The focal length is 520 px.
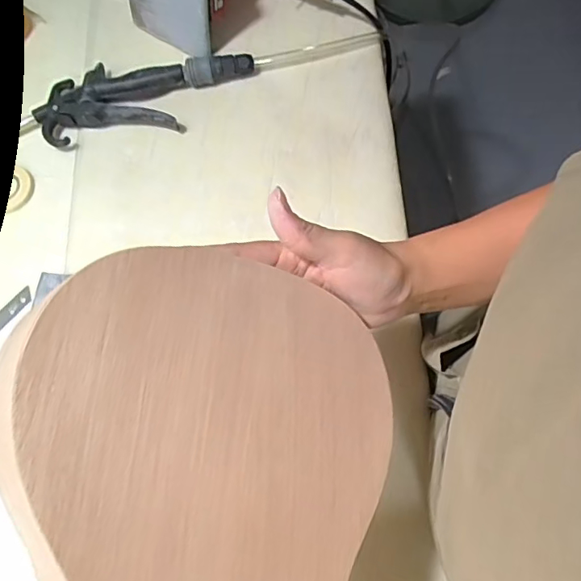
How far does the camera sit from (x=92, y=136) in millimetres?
552

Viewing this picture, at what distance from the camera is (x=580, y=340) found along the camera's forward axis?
0.173m

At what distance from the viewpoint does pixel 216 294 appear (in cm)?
25.0

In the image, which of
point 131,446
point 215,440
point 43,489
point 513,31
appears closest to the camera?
point 43,489

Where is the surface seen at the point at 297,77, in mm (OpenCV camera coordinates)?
(8, -234, 566)

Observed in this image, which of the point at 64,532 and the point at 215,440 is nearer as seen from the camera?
the point at 64,532

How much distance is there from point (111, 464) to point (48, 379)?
41 mm

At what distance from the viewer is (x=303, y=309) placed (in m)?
0.282

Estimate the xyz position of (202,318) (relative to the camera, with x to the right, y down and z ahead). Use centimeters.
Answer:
(-4.1, 1.3, 24.5)

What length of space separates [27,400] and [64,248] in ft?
1.211

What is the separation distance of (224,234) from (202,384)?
0.294 m

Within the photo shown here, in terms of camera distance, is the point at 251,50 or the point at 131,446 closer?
the point at 131,446

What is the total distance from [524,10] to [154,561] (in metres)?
1.724

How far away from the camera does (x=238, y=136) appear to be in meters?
0.544

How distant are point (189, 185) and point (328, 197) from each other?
144mm

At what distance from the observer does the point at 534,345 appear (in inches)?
7.61

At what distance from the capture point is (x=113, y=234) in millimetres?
527

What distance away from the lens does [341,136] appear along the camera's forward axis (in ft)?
1.788

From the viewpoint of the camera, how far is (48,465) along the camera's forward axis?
189 mm

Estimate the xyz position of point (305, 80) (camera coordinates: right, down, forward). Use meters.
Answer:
(0.016, -0.229, 0.563)

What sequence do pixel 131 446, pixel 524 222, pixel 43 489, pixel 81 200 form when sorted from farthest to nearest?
pixel 81 200
pixel 524 222
pixel 131 446
pixel 43 489

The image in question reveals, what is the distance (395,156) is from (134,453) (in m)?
0.411

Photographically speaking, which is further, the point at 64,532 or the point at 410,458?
the point at 410,458
